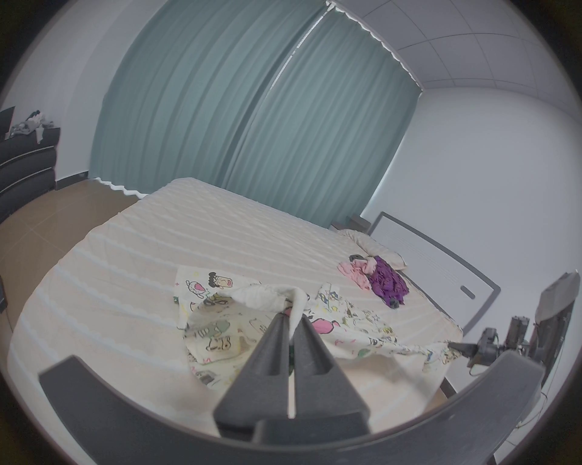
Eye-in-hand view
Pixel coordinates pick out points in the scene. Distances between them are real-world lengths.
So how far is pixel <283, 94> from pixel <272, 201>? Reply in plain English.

Around 1.06m.

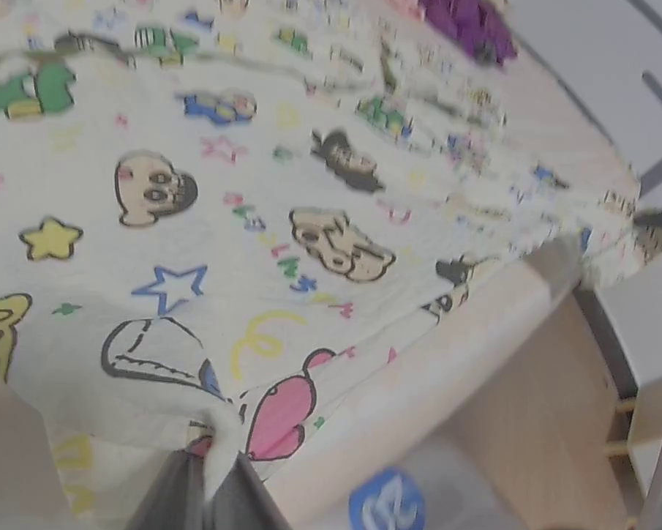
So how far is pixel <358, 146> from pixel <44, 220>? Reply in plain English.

Around 0.21m.

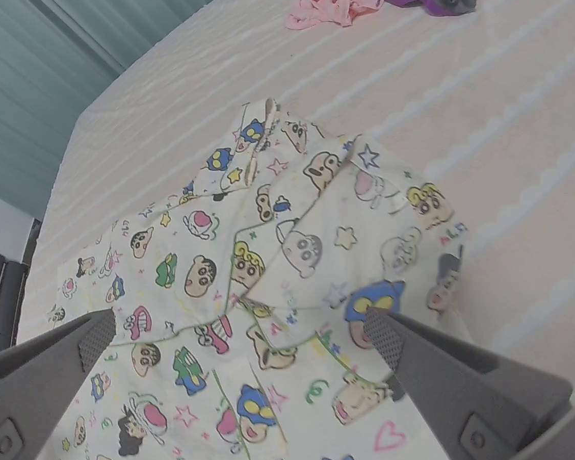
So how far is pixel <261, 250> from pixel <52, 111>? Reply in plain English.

Around 1.87m.

